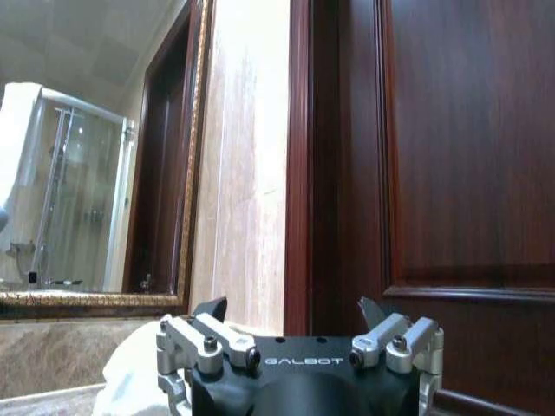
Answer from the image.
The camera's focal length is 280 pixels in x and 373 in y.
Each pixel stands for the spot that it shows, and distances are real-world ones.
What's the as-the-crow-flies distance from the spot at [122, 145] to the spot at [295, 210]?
Just about 2022mm.
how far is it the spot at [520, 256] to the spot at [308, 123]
Approximately 450mm.
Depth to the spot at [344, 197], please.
That's 712mm.
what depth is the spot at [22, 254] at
1890mm from the camera.
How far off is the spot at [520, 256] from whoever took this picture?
The spot at [520, 256] sits about 434mm away.
